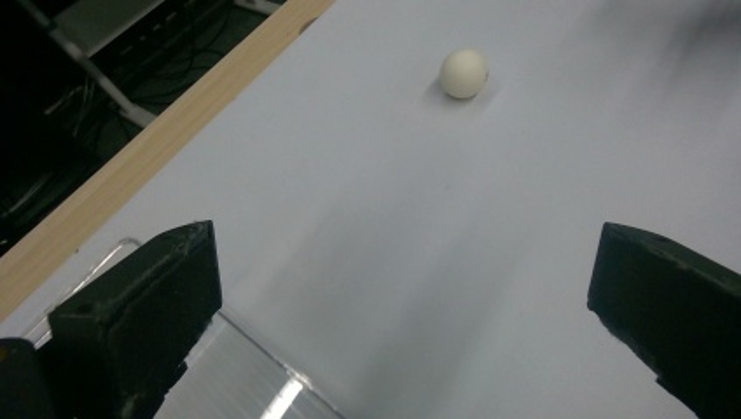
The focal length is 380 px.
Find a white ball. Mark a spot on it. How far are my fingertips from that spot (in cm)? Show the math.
Where the fingertips would meet: at (404, 231), depth ≈ 11.2 cm
White ball: at (463, 70), depth ≈ 30.6 cm
Forward = object depth - fingertip depth = 30.6 - 11.2 = 19.4 cm
Right of the fingertips ≈ 6.6 cm
Down from the fingertips ≈ -11.9 cm
Distance = √(forward² + right² + down²) = √(19.4² + 6.6² + (-11.9)²) = 23.7 cm
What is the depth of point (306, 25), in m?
0.47
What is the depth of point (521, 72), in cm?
34.0
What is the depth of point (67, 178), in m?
1.38
